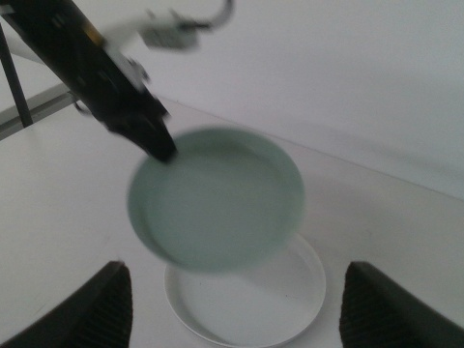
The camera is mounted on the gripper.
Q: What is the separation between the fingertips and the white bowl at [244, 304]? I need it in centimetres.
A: 38.8
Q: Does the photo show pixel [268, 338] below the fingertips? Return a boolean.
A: True
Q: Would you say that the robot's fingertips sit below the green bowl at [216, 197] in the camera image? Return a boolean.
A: True
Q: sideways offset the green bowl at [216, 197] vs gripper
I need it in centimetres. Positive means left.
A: +0.5
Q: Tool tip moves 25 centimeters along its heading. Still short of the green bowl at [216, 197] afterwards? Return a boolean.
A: True
